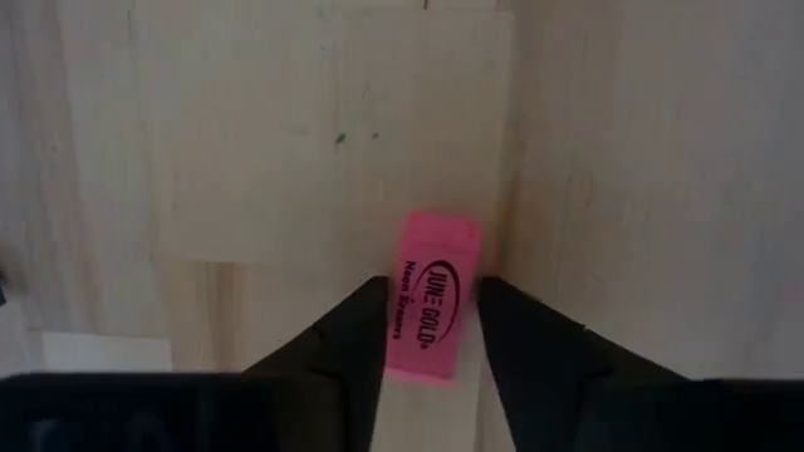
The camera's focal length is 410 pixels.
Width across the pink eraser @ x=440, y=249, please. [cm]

About 1.8 centimetres

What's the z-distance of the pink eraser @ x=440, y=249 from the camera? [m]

About 0.098 metres

